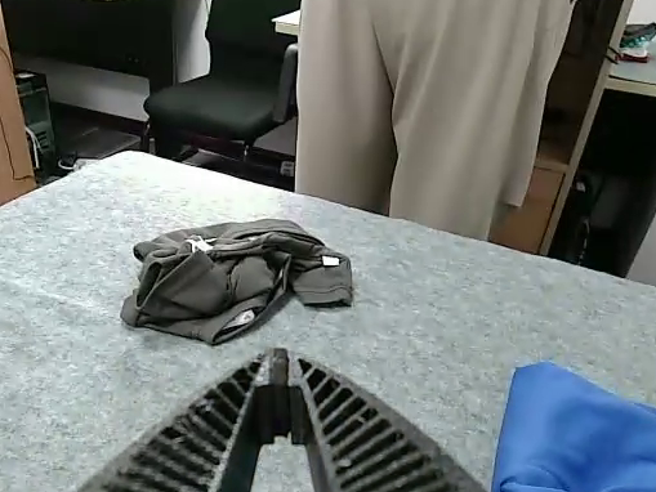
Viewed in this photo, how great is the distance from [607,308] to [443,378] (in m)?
0.178

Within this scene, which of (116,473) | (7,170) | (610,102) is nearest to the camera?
(116,473)

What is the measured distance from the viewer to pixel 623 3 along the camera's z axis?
116.8 cm

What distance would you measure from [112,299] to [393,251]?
0.909 ft

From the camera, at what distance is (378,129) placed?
0.853 meters

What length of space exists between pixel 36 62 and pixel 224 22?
3.394 feet

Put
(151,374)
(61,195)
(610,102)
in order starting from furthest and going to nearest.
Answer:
1. (610,102)
2. (61,195)
3. (151,374)

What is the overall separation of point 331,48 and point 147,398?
1.796ft

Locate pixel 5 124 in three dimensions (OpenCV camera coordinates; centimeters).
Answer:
(-100.1, -37.8, 180.9)

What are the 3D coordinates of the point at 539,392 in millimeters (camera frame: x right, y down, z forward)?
(142, 99, 399)

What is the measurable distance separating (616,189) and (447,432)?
1.369 meters

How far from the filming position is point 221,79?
2107 mm

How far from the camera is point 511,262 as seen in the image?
584mm

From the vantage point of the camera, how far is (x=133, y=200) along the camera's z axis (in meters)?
0.701

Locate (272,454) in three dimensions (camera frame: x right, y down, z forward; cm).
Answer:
(-3.7, 13.9, 38.7)

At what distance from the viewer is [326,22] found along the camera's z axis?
0.785 metres

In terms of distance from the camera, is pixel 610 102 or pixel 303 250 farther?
pixel 610 102

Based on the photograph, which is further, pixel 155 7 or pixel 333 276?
pixel 155 7

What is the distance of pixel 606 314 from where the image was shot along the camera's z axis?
51.1 centimetres

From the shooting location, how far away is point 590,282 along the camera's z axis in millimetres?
555

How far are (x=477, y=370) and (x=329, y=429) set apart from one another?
1.238 ft

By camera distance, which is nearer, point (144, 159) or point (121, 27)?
point (144, 159)

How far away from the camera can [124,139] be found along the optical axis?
99.28 inches
